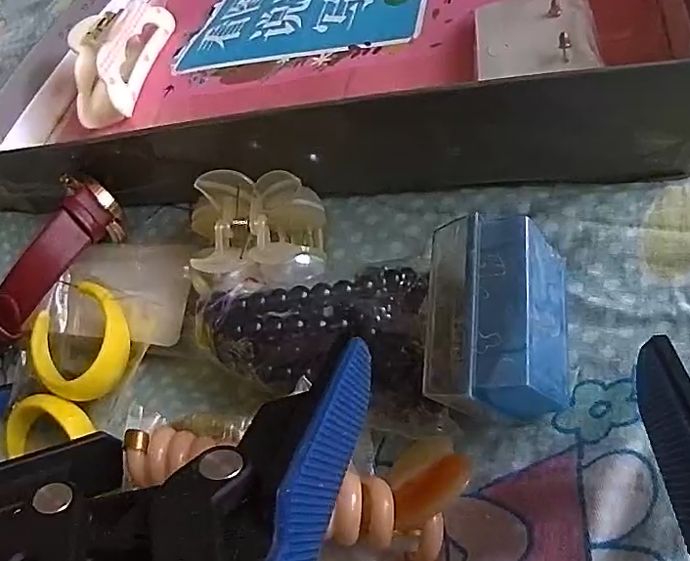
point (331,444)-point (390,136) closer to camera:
point (331,444)
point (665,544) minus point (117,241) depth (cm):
-11
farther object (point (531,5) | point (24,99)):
point (24,99)
